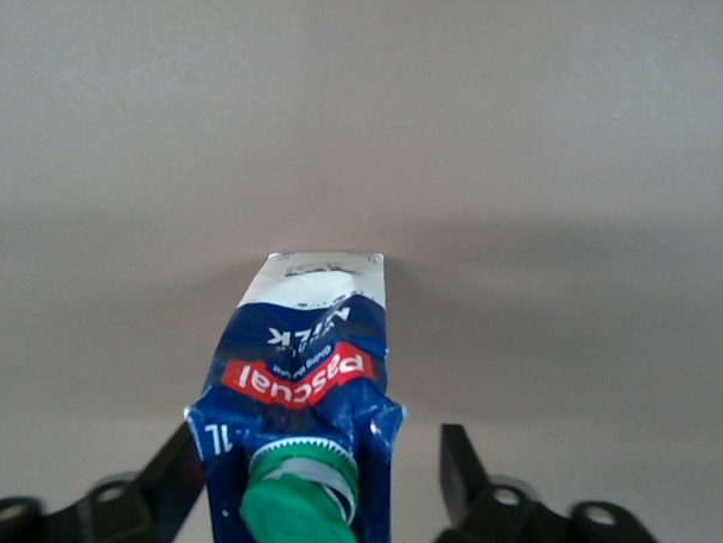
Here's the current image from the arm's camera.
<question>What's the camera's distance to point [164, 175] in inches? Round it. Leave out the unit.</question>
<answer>11</answer>
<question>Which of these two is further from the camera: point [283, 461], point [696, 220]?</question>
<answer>point [696, 220]</answer>
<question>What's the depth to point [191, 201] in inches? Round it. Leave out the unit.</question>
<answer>11</answer>
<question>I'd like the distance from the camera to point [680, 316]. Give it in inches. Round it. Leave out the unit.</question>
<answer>12</answer>
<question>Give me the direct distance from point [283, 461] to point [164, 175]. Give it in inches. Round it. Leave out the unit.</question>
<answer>9</answer>
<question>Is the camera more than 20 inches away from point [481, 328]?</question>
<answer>No.</answer>
